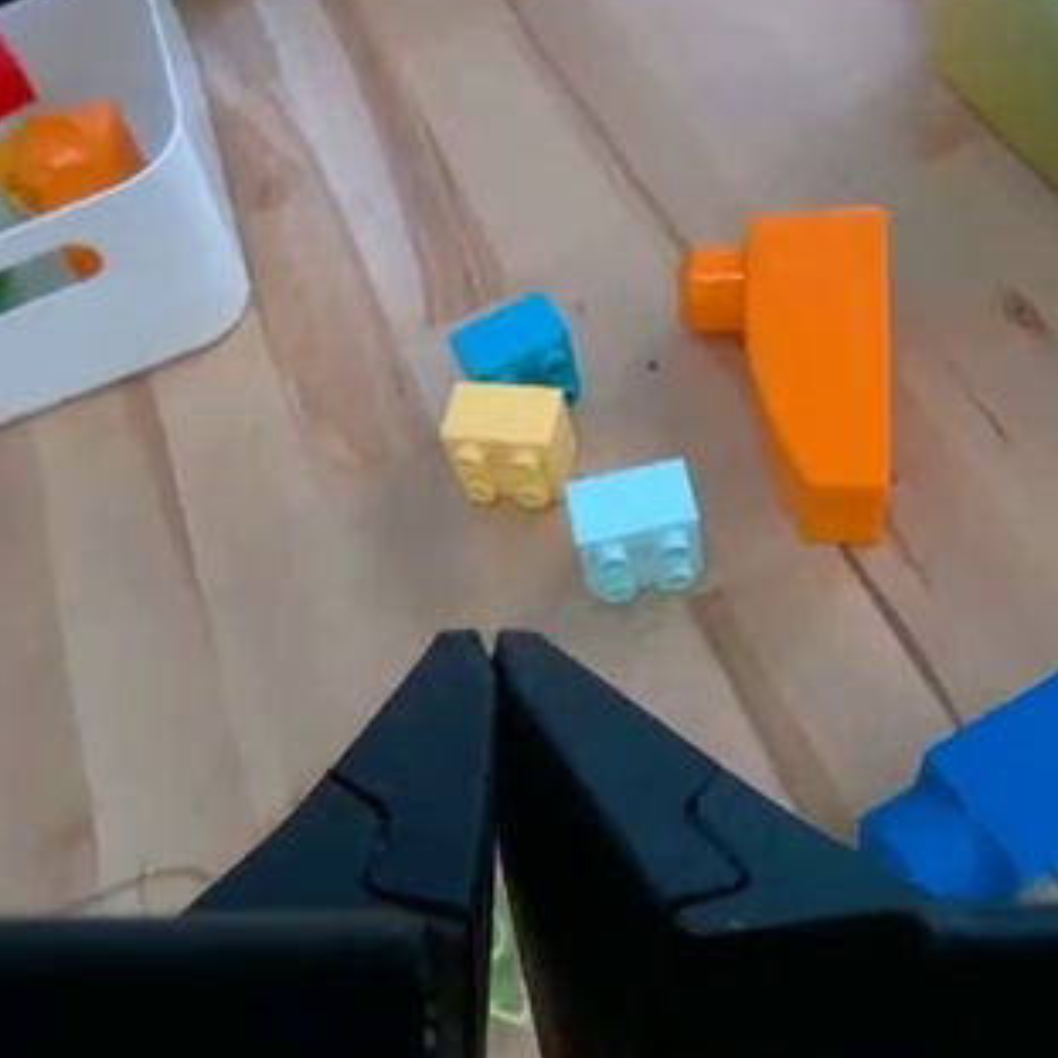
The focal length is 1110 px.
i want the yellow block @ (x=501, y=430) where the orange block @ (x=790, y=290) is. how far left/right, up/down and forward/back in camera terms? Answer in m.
0.081m to the right; 0.039m up; 0.001m back
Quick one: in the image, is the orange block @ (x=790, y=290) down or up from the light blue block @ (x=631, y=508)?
up
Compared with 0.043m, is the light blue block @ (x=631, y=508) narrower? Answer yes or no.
yes
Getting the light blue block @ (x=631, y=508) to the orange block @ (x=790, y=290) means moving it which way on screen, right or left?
right
